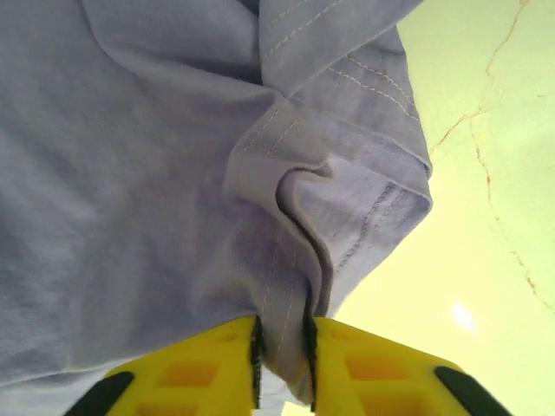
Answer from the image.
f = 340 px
Any idea how far the shirt near (x=131, y=172) is from pixel (x=415, y=359)?
Approximately 110 mm.
Tell me which of pixel (x=415, y=359) and pixel (x=340, y=94) is more distant from the lens.
The more distant is pixel (x=340, y=94).
Does the gap between the lens and the shirt near (x=131, y=172) exceed 200 mm?
no
Tell me how far into the scene pixel (x=41, y=263) sits, measured from the camera.
About 131 mm from the camera.
If I'm looking through this camera, how far away is pixel (x=84, y=224)?
It's 130 mm away.
Please determine whether pixel (x=117, y=278) is closer to the camera than pixel (x=320, y=53).
no
How far apart are pixel (x=340, y=94) and pixel (x=84, y=224) in real space, point to point?
I get 108 mm.
